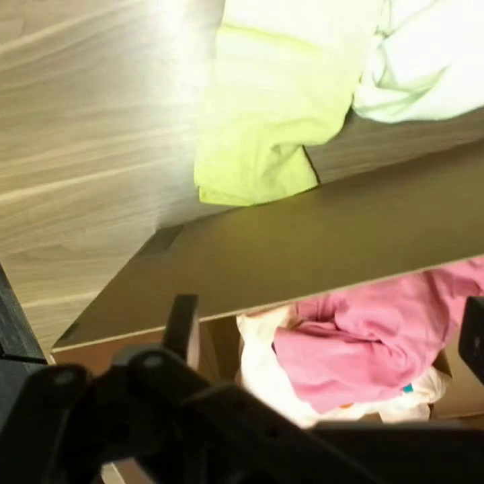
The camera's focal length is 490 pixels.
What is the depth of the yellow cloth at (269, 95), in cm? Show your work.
True size ≈ 15.5 cm
Edges: (208, 83), (346, 112)
Size in pixels = √((346 − 208)² + (112 − 83)²) = 141 px
Depth = focal length × true size / size in pixels = 490 × 15.5 / 141 = 53.9 cm
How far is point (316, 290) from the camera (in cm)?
34.4
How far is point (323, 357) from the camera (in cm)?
57.2
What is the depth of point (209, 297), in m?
0.394
